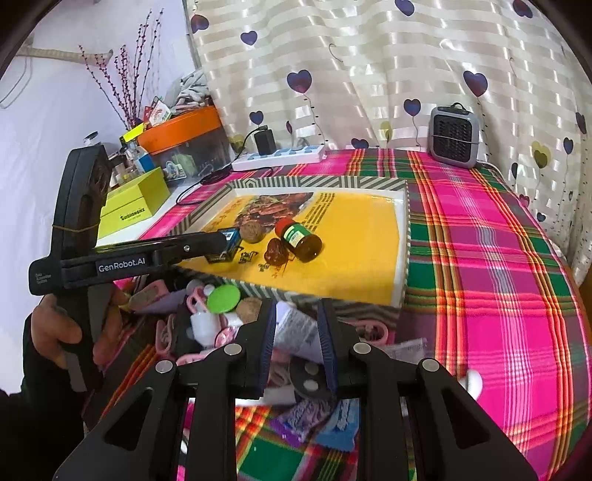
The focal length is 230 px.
[INFO] measured distance the orange-lidded bin at (185, 126) to the white printed tube at (296, 329): 0.60 metres.
[INFO] straight-line distance the spot at pixel (358, 250) to the spot at pixel (417, 258): 0.07 metres.
[INFO] camera-to-orange-lidded bin at (185, 126) distance: 0.50 metres.
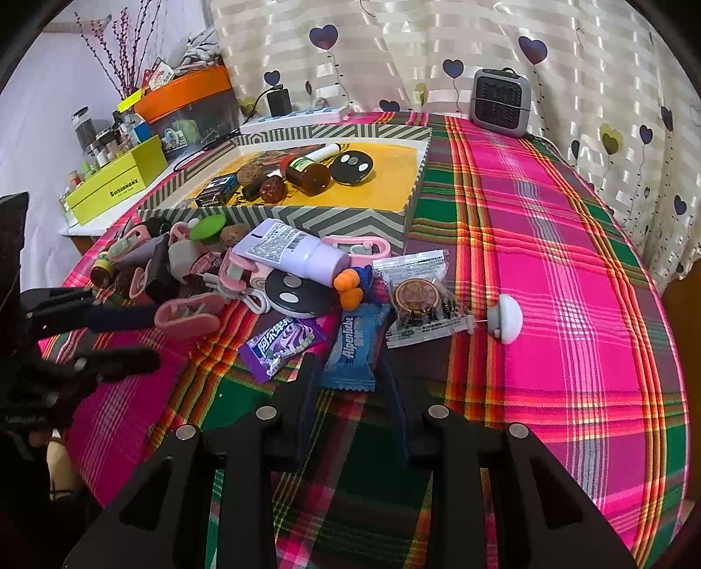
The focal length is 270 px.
[INFO] measured distance the zigzag-patterned box at (333, 221) to the black disc at (298, 293): 0.06 metres.
[INFO] straight-line distance the spot at pixel (577, 329) to the heater at (500, 103): 0.45 metres.
[INFO] camera-to-heater at (500, 103) distance: 0.34 metres.
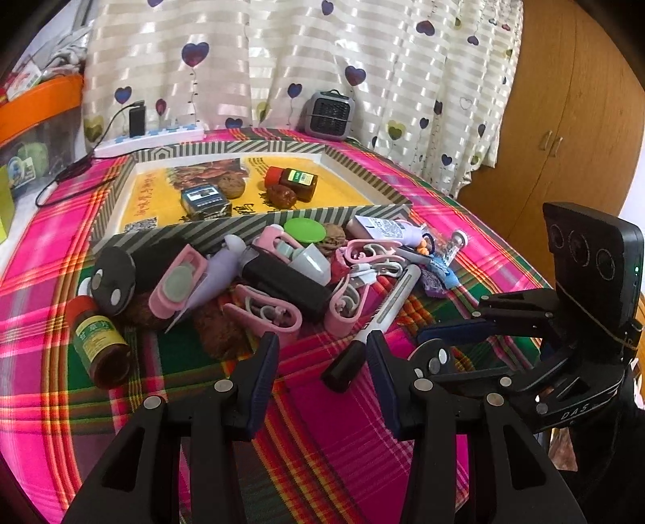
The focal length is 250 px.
[INFO] measured distance the white marker at (375, 323) to the striped tray at (258, 220): 0.11 metres.
[INFO] straight-line distance the spot at pixel (177, 351) to the spot at pixel (415, 111): 0.92 metres.
[INFO] camera-to-spot at pixel (415, 111) distance: 0.68 metres.
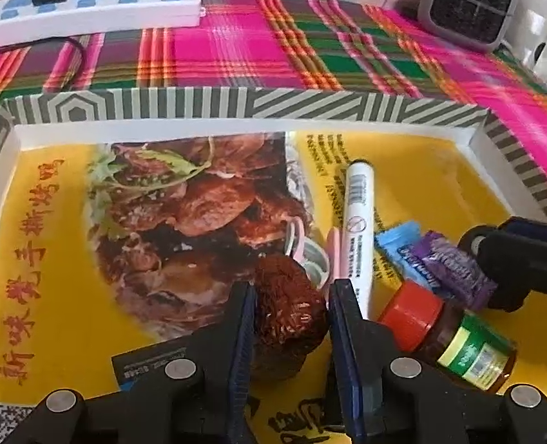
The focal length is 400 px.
[INFO] measured distance the spot at pixel (250, 152) to the spot at pixel (545, 284): 0.17 metres.
[INFO] straight-line distance the spot at pixel (435, 101) to the tray at (227, 103): 0.14 metres.
[INFO] camera-to-tray at (227, 103) distance: 0.22 metres.
